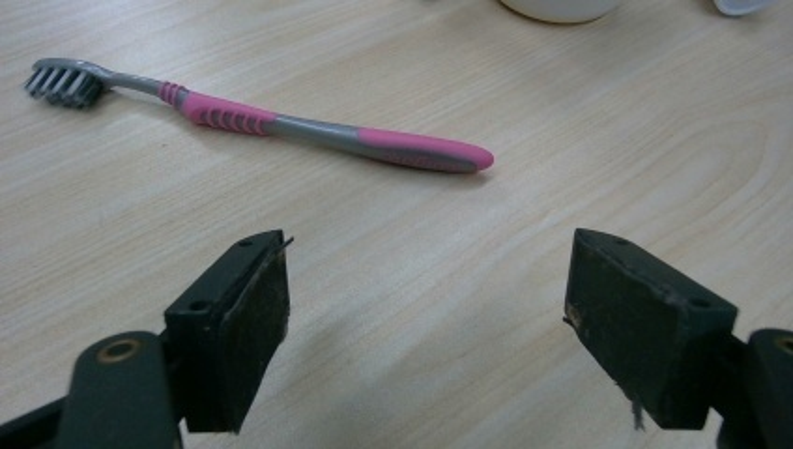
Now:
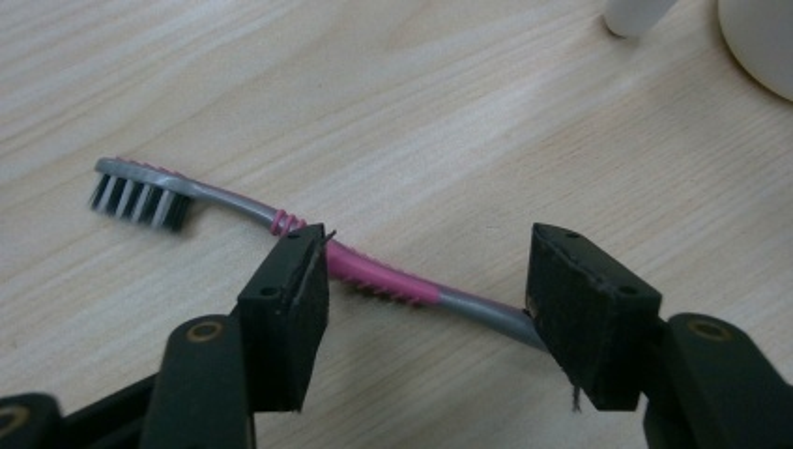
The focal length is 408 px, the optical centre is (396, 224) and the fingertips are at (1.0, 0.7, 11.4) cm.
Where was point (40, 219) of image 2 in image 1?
out of view
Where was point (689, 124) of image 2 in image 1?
[473, 37]
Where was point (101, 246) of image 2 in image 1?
[28, 122]
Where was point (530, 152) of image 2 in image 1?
[359, 56]
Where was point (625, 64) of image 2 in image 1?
[428, 8]
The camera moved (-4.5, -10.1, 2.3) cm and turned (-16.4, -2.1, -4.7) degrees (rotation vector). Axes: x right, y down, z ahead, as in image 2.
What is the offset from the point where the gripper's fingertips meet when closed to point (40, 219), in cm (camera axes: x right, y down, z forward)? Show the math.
Same point in image 1: out of view, so can't triangulate
Depth by eye ≈ 12.2 cm
Right of the camera ≈ -10.8 cm
Down from the camera ≈ -0.2 cm
Offset = (right, down, depth) - fingertips = (-10.8, -0.2, 12.2) - (1.0, 0.7, 11.4) = (-11.8, -0.9, 0.8) cm
Is that point where the fingertips would close? no
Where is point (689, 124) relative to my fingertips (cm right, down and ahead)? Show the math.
Same point in image 1: (473, 37)
Lens distortion: small
Corrected for the turn = (473, 37) rotated by (16.4, 2.1, 4.7) degrees = (530, -124)
Shift in y = -124 - 124 = -248 px
Pixels from centre = -124 - 224 = -348 px
Depth = (focal length · move down - pixels from centre · move ahead) / shift = (408 · (-10.1) - (-348) · 2.3) / (-248) = (-4120.8 - (-800.4)) / (-248) = -3320.4 / (-248) = 13.4 cm
Right of the camera = (x - centre x) · depth / focal length = (689 - 396) · 13.4 / 408 = 9.6 cm
Down from the camera = (y - centre y) · depth / focal length = (124 - 224) · 13.4 / 408 = -3.3 cm
Offset = (right, down, depth) - fingertips = (9.6, -3.3, 13.4) - (1.0, 0.7, 11.4) = (8.6, -4.0, 2.0) cm
Is that point where the fingertips would close? no
